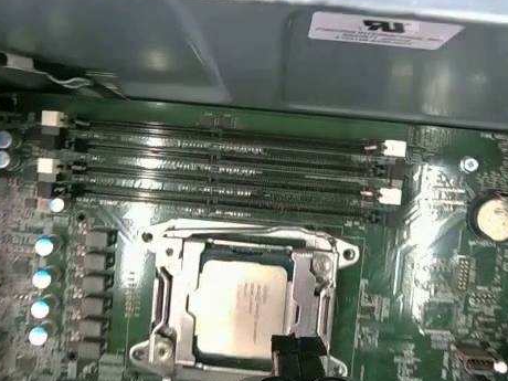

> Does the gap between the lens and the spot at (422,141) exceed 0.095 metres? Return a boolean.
true
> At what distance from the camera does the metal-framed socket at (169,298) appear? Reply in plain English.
0.205 metres, roughly.
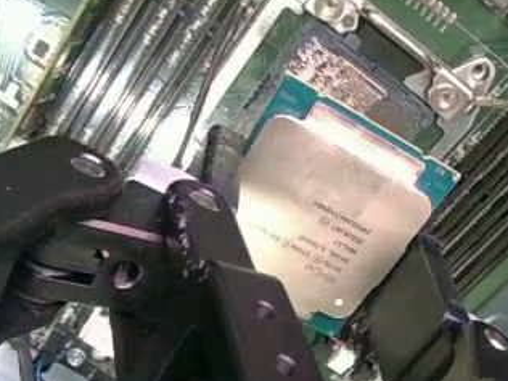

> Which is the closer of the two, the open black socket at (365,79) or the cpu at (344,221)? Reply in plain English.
That would be the cpu.
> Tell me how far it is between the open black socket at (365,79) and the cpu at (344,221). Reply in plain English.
It's about 0.076 metres.
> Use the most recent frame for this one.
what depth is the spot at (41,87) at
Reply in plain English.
The spot at (41,87) sits about 0.204 metres away.
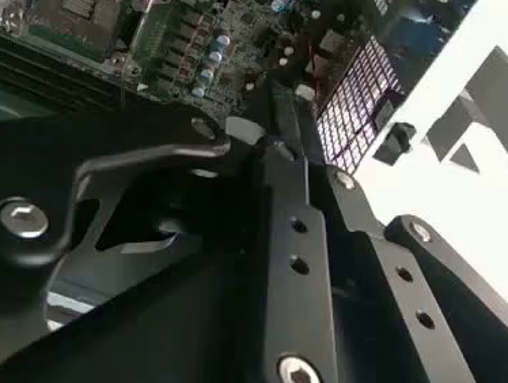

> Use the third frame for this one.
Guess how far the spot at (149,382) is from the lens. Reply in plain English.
Maybe 0.065 metres.
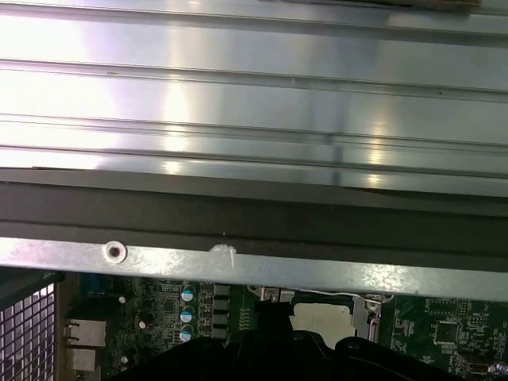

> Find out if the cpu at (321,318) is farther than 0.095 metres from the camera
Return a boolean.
true
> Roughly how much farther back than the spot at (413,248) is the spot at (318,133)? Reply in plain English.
It's 0.178 metres farther away.
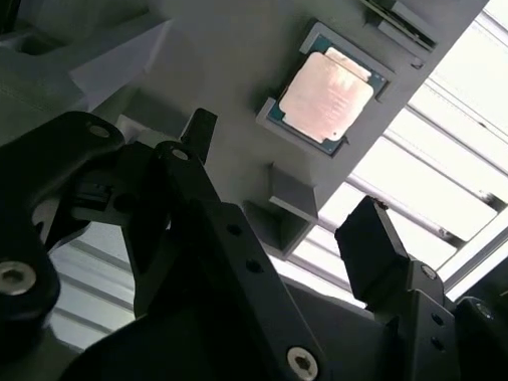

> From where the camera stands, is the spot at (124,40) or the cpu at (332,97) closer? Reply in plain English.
The spot at (124,40) is the nearer one.
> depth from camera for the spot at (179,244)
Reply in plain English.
Roughly 0.094 metres from the viewpoint.
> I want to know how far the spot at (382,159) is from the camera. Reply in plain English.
Depth: 0.264 metres.
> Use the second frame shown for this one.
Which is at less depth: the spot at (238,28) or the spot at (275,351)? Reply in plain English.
Going with the spot at (275,351).
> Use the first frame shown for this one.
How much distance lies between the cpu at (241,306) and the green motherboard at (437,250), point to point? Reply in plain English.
About 0.096 metres apart.
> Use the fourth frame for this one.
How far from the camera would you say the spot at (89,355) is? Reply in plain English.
It's roughly 0.196 metres from the lens.
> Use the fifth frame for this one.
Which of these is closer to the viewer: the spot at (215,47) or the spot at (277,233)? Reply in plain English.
The spot at (215,47) is nearer the lens.
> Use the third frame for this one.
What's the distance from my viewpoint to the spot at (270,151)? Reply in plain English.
About 0.116 metres from the camera.
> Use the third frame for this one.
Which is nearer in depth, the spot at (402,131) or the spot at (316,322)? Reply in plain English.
The spot at (316,322) is the nearer one.
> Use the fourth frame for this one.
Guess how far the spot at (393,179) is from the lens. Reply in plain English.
About 0.250 metres from the camera.
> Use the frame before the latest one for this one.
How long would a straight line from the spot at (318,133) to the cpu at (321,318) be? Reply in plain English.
About 0.136 metres.
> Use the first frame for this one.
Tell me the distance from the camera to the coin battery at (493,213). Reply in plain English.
Roughly 0.197 metres.
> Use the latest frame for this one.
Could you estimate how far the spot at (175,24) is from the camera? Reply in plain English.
Approximately 0.221 metres.
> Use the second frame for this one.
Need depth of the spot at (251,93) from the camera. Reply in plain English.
It's about 0.210 metres away.
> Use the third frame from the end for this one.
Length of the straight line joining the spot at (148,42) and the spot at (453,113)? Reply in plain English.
Around 0.213 metres, point to point.
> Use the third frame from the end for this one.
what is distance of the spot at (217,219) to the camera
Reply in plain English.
That's 0.111 metres.
